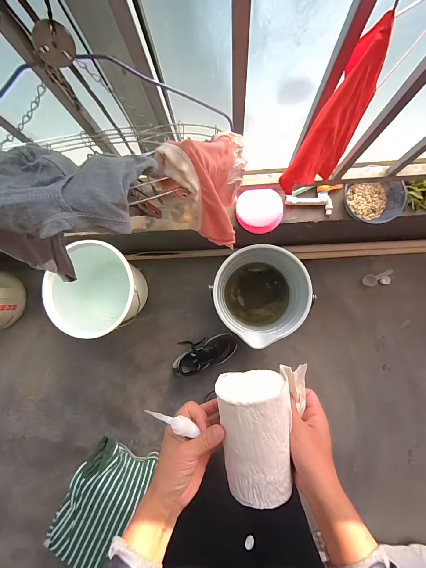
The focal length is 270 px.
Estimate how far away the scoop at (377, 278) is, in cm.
105.8
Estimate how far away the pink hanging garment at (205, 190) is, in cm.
30.1
